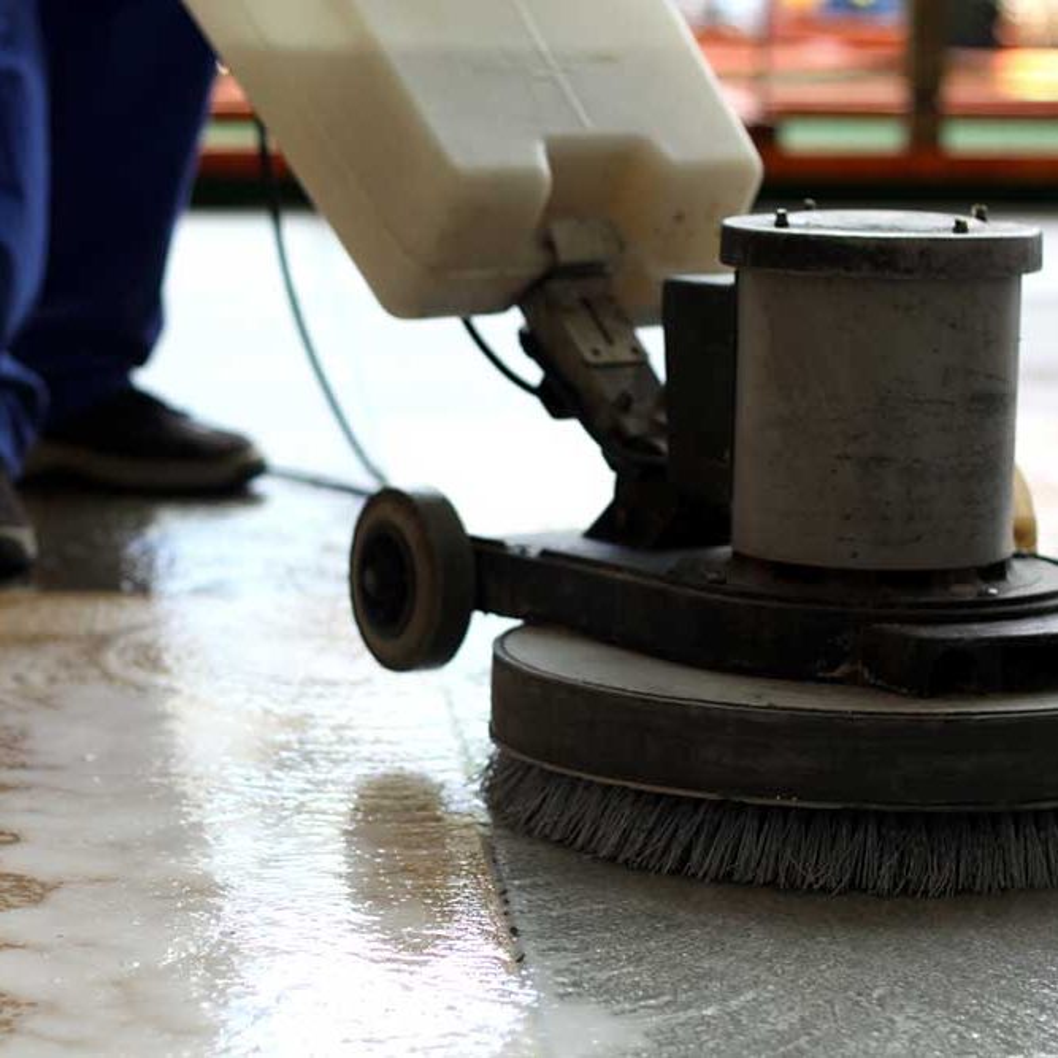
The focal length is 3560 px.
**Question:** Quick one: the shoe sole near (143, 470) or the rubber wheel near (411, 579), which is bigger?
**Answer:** The shoe sole

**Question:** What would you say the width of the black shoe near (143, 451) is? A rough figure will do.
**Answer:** About 0.1 metres

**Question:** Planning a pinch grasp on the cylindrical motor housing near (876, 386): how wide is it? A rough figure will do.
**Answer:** About 0.2 metres

